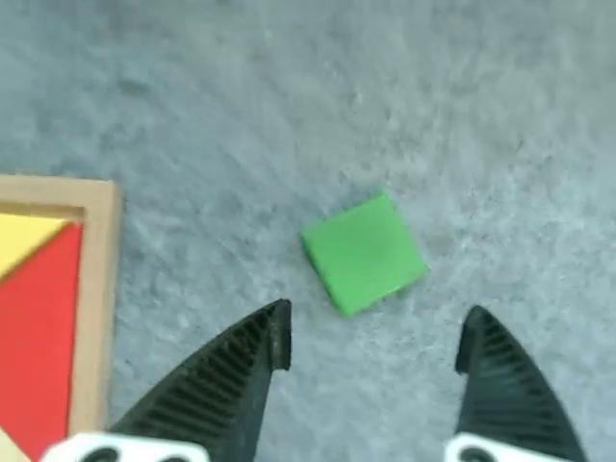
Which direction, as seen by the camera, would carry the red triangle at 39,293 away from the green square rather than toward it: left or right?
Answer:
Left.
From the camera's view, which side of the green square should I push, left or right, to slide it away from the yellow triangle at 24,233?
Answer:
Left.
